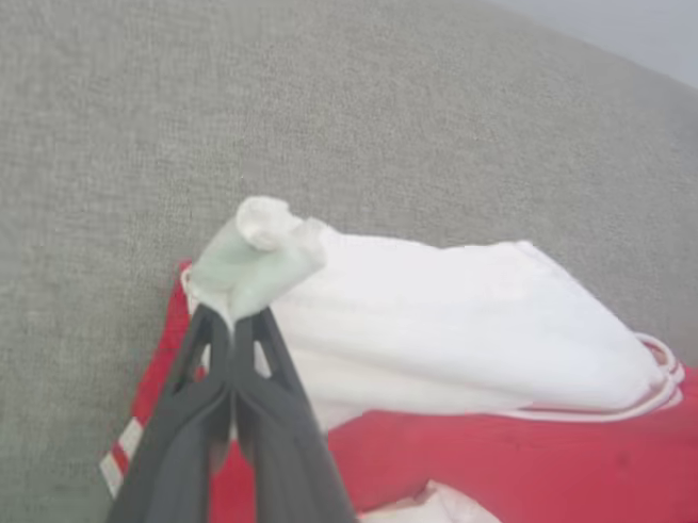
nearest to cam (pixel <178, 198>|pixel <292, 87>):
pixel <178, 198>
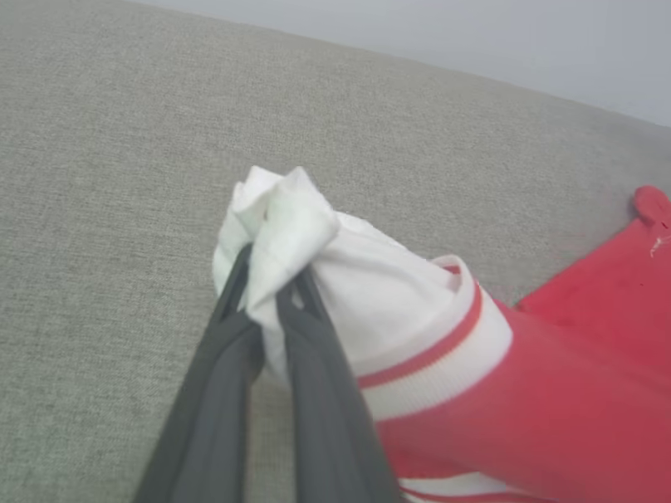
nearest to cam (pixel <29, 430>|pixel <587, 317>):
pixel <29, 430>
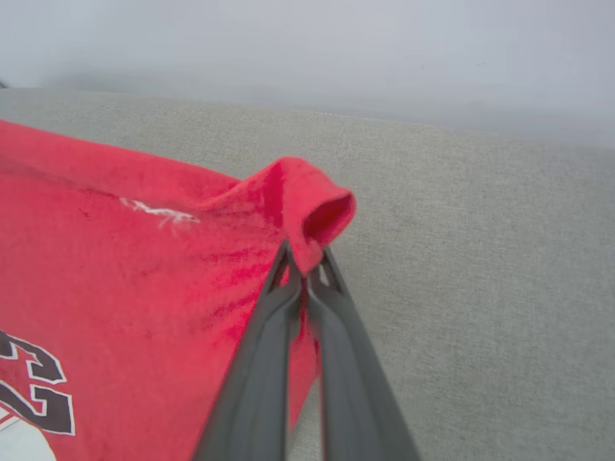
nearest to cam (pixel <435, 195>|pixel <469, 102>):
pixel <435, 195>
